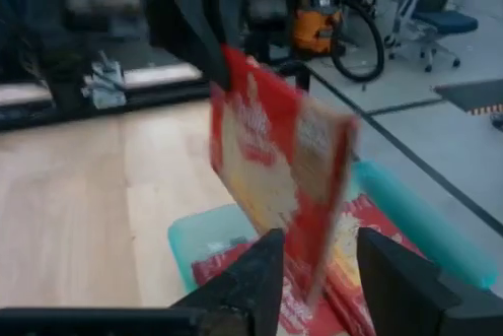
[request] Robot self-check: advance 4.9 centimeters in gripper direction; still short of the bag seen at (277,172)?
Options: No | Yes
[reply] Yes
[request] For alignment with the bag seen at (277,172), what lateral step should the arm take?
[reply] left by 1.6 centimeters
